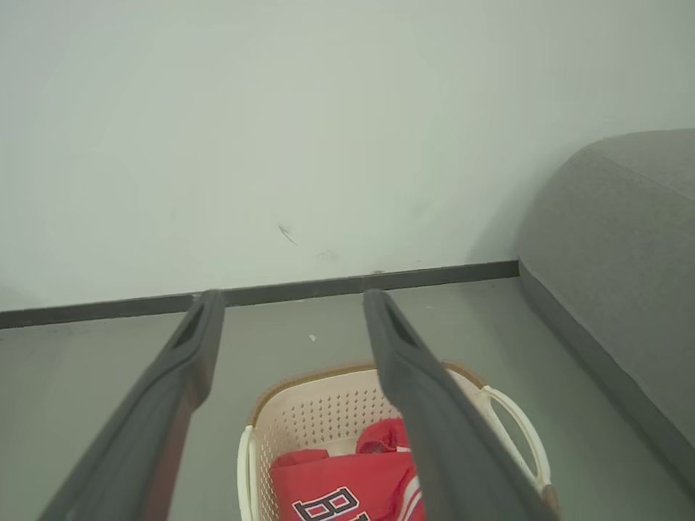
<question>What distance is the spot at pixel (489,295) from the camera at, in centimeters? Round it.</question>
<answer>Roughly 80 cm.</answer>
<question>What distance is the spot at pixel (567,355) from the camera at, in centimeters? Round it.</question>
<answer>Roughly 68 cm.</answer>
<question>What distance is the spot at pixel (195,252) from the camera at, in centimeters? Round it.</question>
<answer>Roughly 66 cm.</answer>
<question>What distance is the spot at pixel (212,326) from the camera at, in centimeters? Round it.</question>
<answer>Roughly 9 cm.</answer>
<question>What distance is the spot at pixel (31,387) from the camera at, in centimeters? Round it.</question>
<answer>Roughly 55 cm.</answer>
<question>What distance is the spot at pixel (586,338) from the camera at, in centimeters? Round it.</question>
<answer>Roughly 59 cm.</answer>
